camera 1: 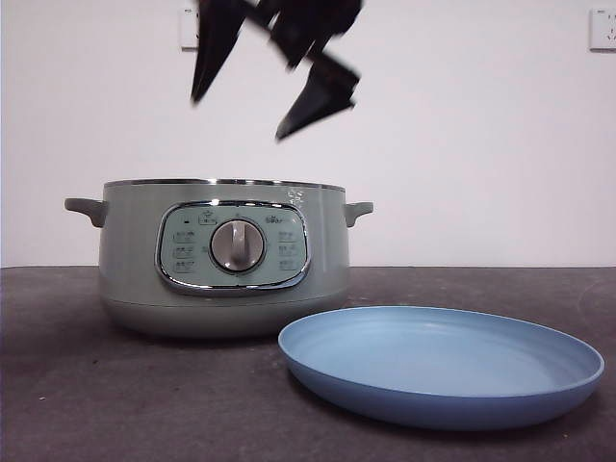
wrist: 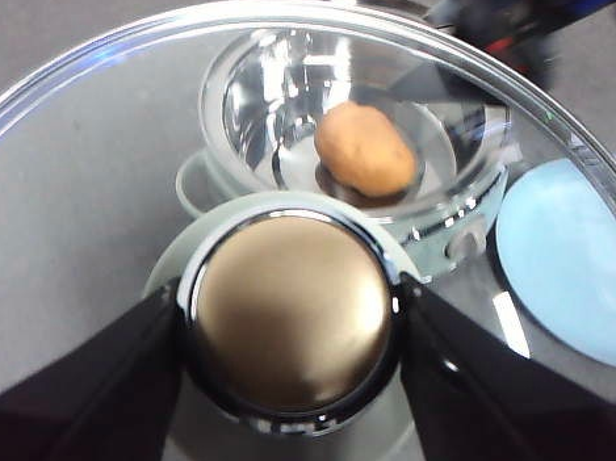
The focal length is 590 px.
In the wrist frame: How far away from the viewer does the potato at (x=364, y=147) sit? 43.7 cm
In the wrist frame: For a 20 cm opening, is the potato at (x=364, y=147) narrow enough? yes
